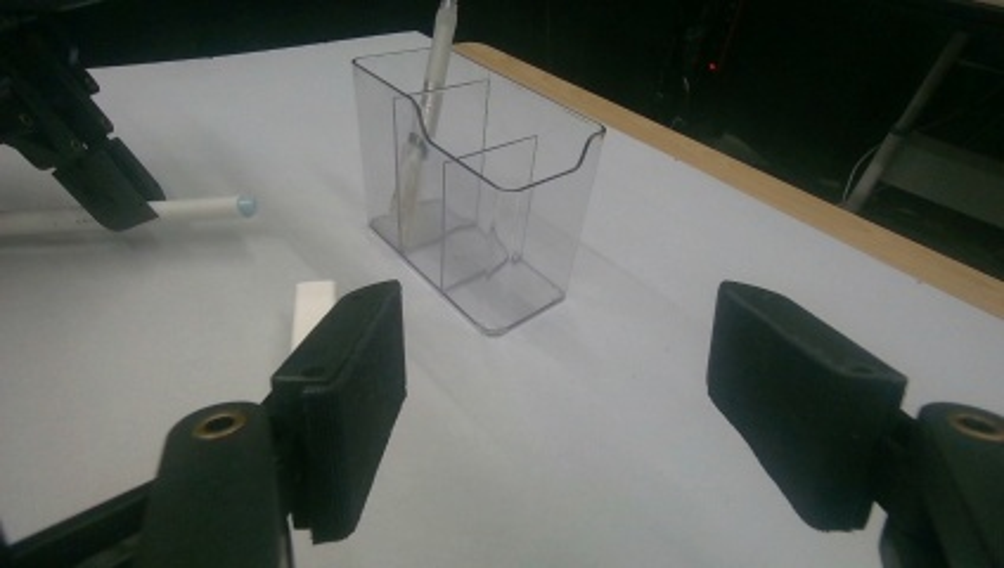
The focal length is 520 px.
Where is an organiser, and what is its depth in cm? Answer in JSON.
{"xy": [479, 181], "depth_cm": 21.5}
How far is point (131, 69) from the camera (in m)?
0.472
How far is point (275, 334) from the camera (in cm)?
25.1
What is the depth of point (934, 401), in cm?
26.5
